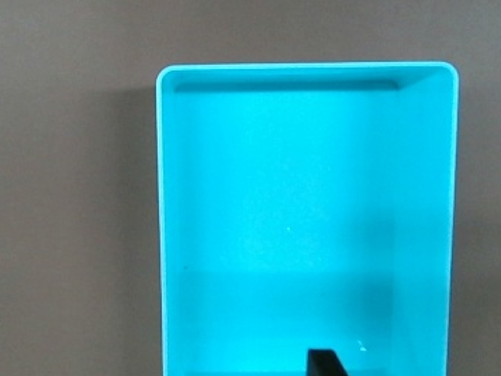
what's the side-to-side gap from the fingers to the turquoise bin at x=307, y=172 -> Maybe 133 millimetres to the right.
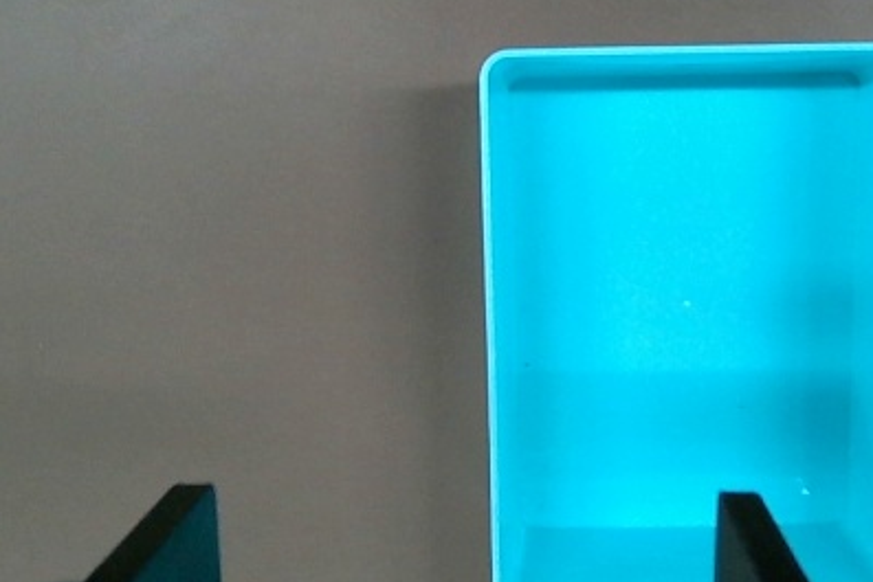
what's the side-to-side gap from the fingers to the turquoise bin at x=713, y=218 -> Maybe 130 millimetres to the right.
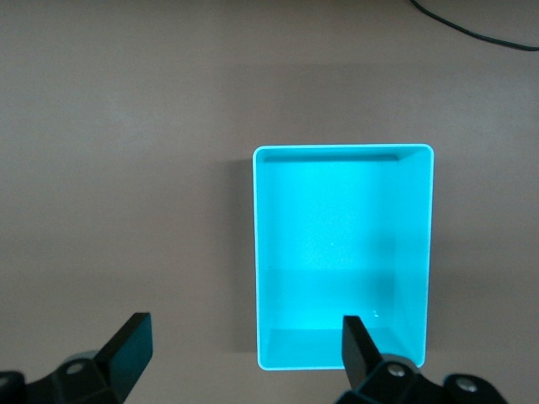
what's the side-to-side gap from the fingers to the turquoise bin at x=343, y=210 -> Maybe 133 millimetres to the right.
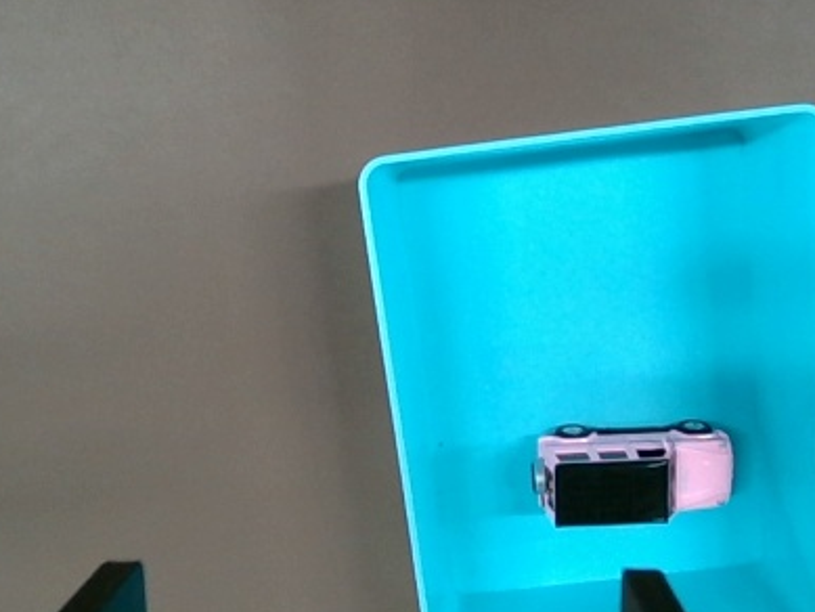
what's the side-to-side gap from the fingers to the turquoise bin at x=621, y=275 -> Maybe 129 millimetres to the right.
